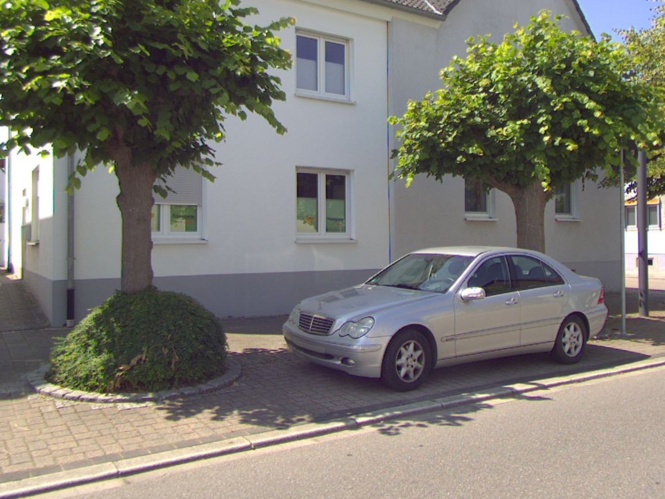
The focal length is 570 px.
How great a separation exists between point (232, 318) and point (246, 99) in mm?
4929

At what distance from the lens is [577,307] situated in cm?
768

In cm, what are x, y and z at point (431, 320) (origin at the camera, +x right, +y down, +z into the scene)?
(103, 72, 617)

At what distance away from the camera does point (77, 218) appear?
8.99 metres

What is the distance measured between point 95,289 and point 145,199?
12.3 ft

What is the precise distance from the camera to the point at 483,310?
21.7ft

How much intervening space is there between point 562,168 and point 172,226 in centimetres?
698

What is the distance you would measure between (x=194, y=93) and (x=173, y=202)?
4078 mm

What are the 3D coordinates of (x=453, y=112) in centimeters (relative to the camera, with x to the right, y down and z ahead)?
(195, -214, 936)

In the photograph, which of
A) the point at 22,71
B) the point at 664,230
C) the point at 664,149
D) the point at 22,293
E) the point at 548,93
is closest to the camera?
the point at 22,71

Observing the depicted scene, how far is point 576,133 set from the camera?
1064 cm

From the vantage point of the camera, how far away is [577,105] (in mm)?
9500

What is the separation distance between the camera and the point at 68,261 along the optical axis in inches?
346

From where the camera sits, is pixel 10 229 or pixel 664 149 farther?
pixel 10 229

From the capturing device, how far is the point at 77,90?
5.32 m

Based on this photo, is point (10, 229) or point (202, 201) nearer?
point (202, 201)

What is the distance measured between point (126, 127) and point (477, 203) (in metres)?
10.5

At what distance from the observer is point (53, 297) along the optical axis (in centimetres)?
882

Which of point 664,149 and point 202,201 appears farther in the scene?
point 664,149

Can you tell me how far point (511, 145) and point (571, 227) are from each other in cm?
765

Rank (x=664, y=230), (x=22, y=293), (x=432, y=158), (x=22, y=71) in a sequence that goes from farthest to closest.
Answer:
(x=664, y=230) > (x=22, y=293) > (x=432, y=158) > (x=22, y=71)

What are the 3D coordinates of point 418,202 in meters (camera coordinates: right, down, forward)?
(1.92, -1.03, 13.00)

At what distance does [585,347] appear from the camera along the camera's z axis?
8.21 metres
